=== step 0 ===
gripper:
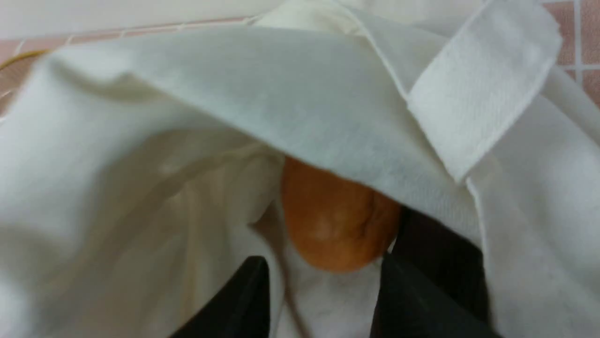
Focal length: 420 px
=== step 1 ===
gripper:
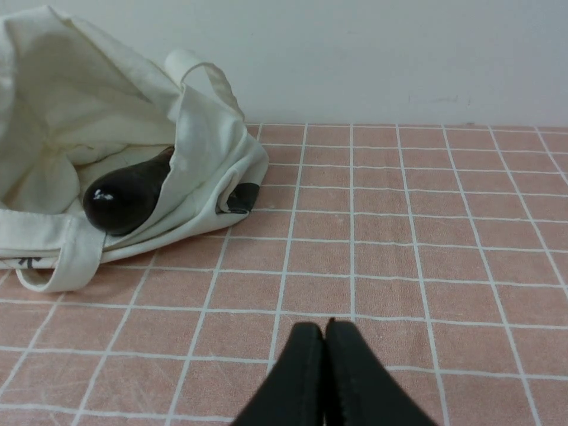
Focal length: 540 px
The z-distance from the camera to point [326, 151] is 54.1 cm.
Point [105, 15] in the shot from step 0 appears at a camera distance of 31.4 cm.
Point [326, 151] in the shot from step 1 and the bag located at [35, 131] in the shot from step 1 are 26.4 cm apart.
